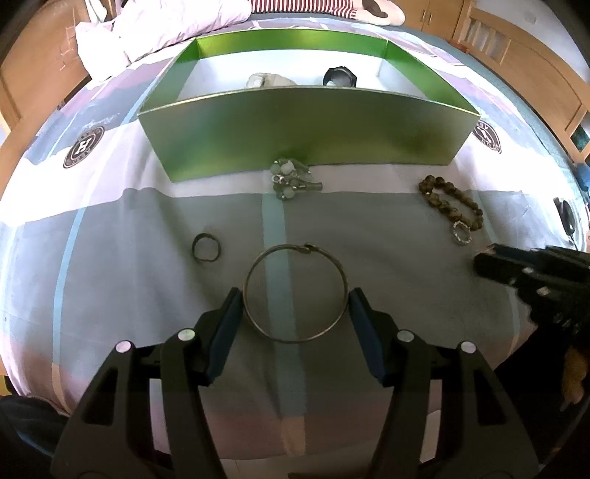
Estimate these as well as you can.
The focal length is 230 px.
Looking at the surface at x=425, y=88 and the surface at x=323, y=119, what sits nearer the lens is the surface at x=323, y=119.
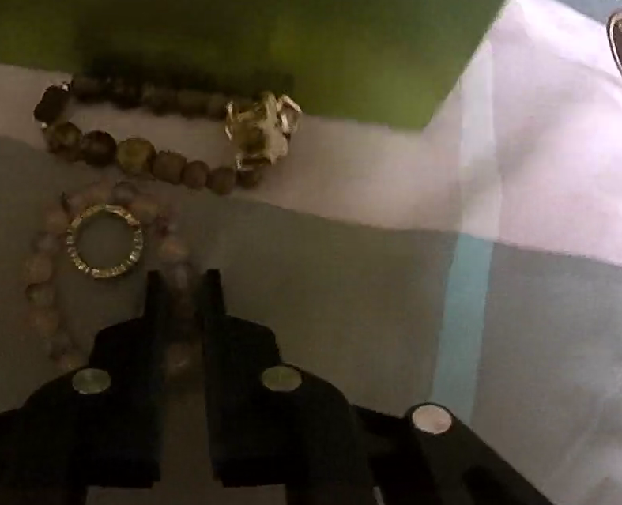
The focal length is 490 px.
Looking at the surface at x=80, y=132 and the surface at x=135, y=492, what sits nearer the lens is the surface at x=135, y=492.
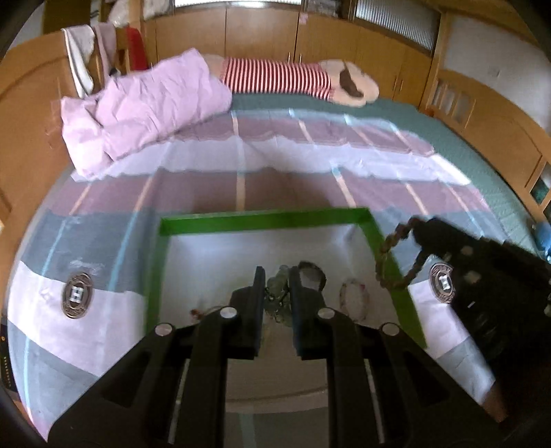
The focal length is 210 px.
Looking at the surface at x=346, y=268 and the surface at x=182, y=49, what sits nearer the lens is the surface at x=346, y=268.
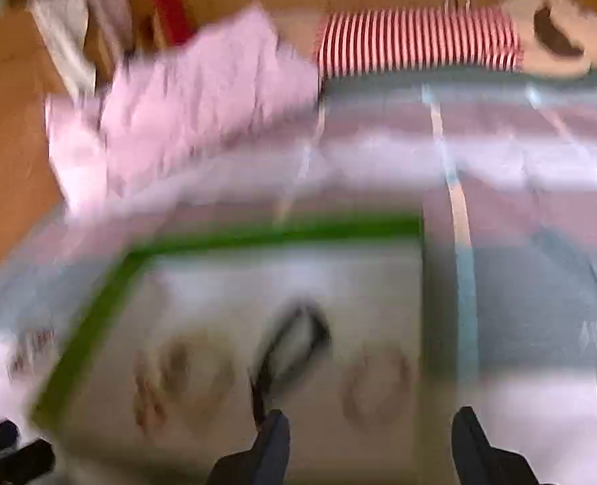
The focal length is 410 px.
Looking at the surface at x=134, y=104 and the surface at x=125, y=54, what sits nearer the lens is the surface at x=134, y=104.
